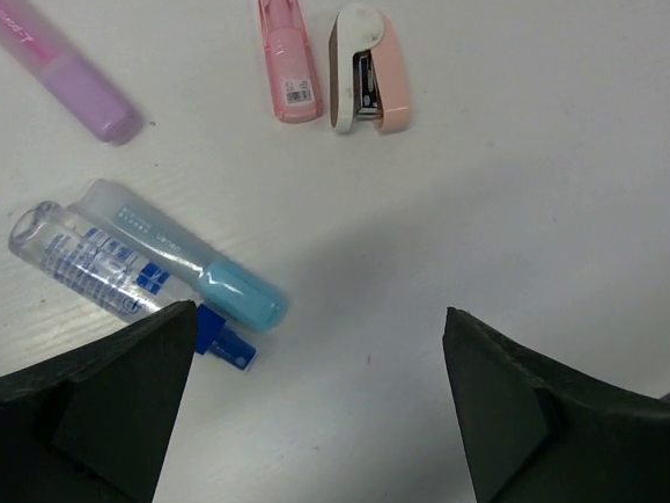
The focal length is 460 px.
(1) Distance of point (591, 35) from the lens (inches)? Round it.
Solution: 12 inches
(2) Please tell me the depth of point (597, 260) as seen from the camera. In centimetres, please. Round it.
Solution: 29 centimetres
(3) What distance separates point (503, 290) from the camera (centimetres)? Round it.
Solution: 28 centimetres
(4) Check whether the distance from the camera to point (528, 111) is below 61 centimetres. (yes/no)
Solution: yes
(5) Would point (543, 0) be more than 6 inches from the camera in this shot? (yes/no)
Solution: yes
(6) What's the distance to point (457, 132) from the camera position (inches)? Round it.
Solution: 11 inches
